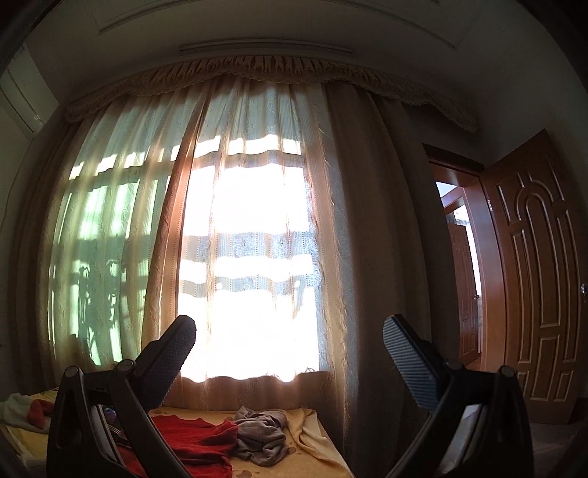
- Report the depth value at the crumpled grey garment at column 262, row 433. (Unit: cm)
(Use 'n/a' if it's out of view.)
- roughly 48.2 cm
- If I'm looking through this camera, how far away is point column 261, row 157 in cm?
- roughly 89.5 cm
